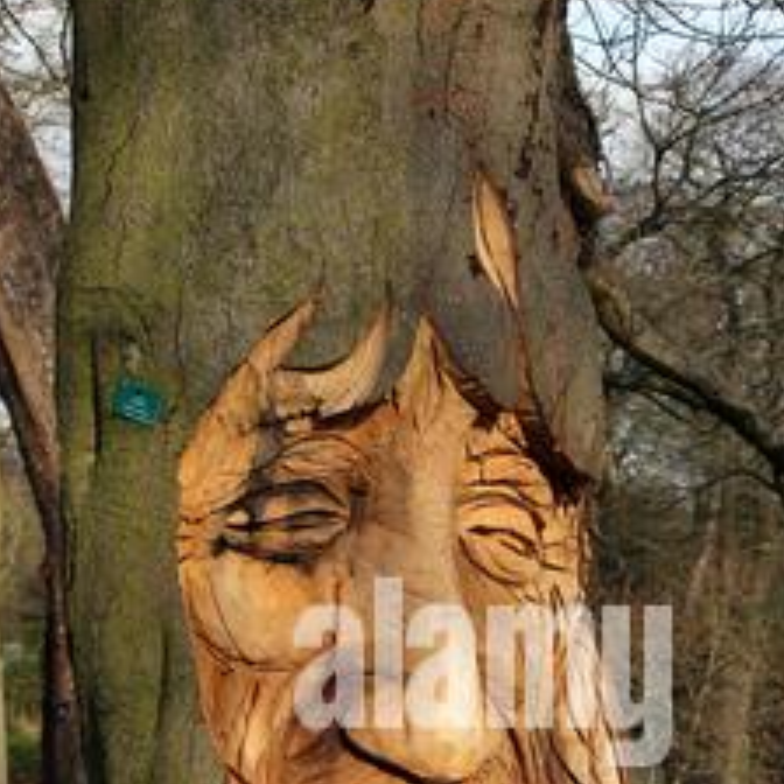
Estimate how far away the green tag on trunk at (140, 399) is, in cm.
434.4
